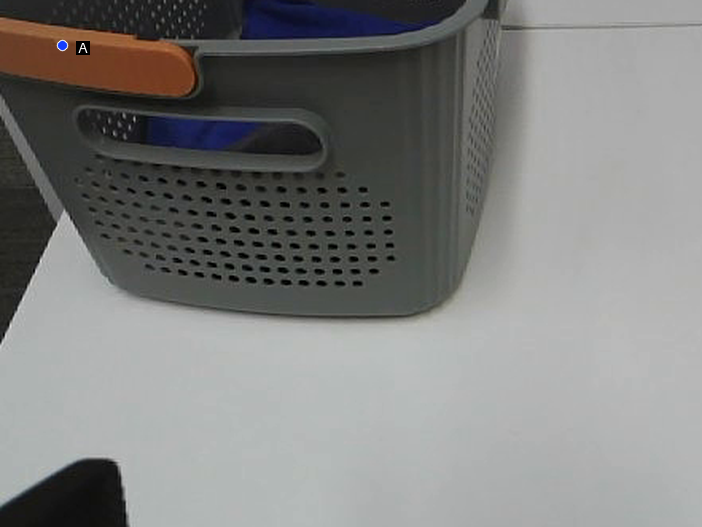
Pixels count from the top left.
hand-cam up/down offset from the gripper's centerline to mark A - up by 0.056 metres
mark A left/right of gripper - left
